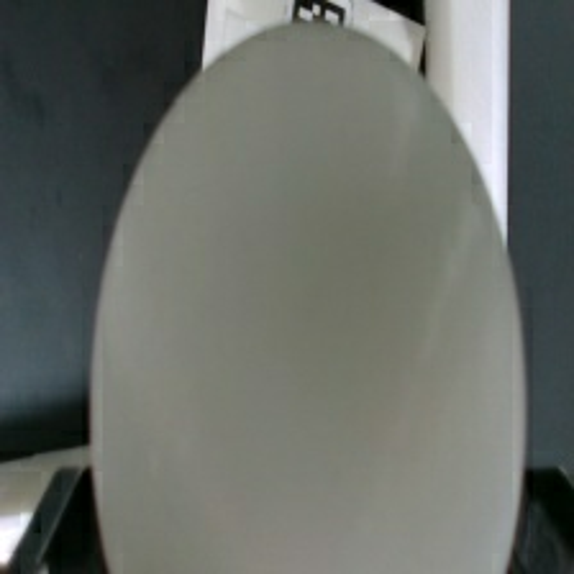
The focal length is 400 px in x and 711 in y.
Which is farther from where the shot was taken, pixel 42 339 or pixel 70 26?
pixel 42 339

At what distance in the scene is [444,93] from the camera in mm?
153

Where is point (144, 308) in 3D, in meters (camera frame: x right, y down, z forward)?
(-0.025, 0.003, 0.070)

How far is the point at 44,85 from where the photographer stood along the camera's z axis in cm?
17.6

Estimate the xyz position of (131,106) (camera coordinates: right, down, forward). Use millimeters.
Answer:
(-70, -43, 178)

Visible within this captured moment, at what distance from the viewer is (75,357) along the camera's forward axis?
0.199 metres

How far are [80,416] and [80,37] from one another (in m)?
0.103

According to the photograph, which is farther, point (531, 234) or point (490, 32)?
point (531, 234)

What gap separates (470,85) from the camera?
0.480ft

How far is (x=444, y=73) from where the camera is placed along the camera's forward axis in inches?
5.99

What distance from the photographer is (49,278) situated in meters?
0.191

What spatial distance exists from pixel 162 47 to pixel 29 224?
0.258 ft

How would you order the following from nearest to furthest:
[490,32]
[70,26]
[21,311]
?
[490,32] → [70,26] → [21,311]

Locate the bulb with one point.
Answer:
[288,308]

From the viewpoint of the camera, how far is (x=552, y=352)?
0.200 metres

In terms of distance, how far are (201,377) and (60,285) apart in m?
0.155

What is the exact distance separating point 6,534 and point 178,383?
170mm

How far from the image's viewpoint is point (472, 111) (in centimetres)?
14.8
